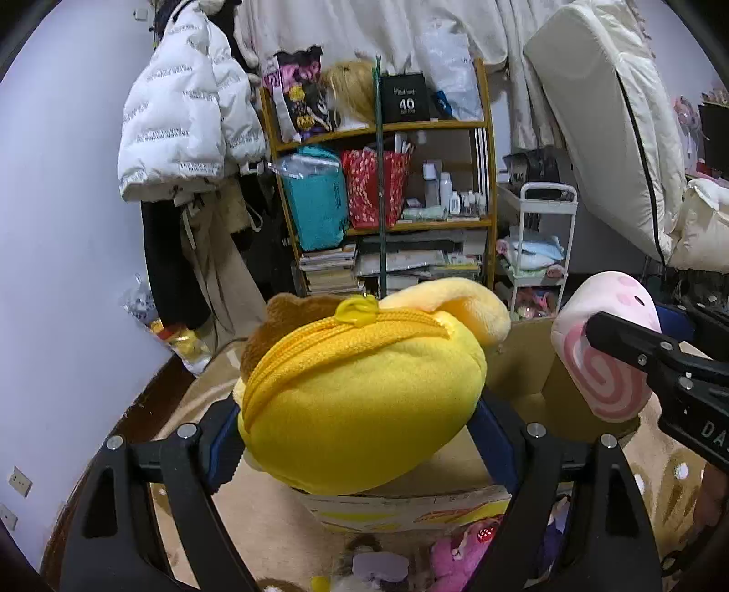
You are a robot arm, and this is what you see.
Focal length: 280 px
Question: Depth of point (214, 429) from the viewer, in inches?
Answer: 2.8 inches, roughly.

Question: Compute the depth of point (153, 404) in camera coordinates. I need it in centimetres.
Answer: Approximately 86.4 centimetres.

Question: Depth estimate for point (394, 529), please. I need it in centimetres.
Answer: Estimated at 16.7 centimetres.

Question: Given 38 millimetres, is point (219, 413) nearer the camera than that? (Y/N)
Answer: N

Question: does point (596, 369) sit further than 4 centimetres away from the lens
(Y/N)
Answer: Y

